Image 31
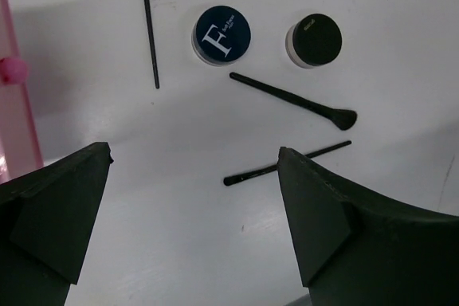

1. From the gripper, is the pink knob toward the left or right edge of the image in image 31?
left
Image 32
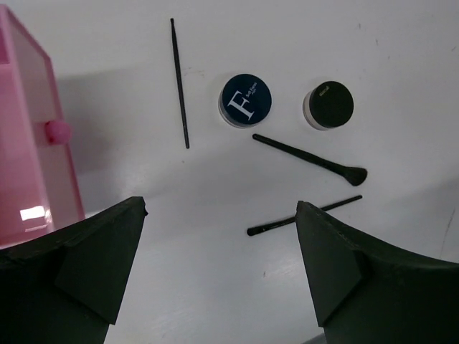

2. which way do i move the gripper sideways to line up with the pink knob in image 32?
left
